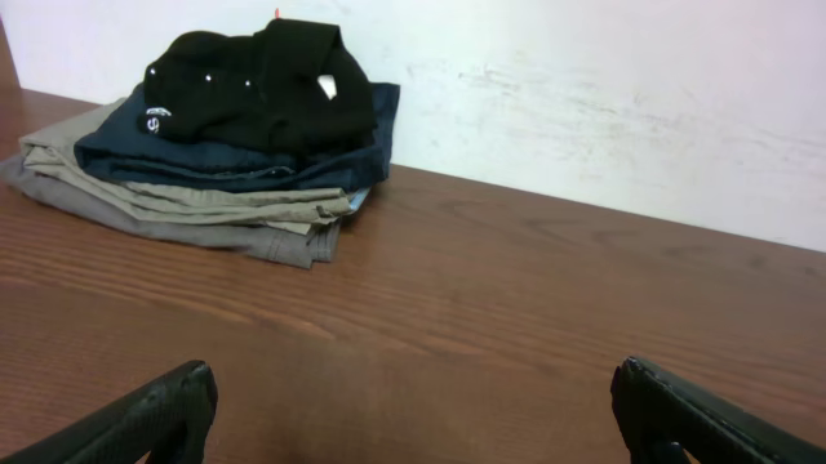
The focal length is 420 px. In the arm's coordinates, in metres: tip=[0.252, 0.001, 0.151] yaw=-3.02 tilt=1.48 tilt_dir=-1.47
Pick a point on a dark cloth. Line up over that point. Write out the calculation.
Dark cloth: at (236, 88)
Going straight down, the gripper lands: below the image
Gap right in the image ~ -0.168 m
Gap up in the image ~ 0.349 m
Image right, in the arm's axes = (cos(yaw), sin(yaw)) = (cos(-3.02), sin(-3.02)) = (-0.993, -0.121)
Image up, in the arm's axes = (-sin(yaw), cos(yaw)) = (0.121, -0.993)
Move = gap right * image right + gap up * image up = -0.168 * (-0.993, -0.121) + 0.349 * (0.121, -0.993) = (0.209, -0.326) m
Goal = tip + move = (0.252, 0.001) + (0.209, -0.326) = (0.461, -0.325) m
Distance to move = sqrt(0.209**2 + (-0.326)**2) = 0.387 m
Already lined up (within 0.02 m)? 0.387 >= 0.02, so no
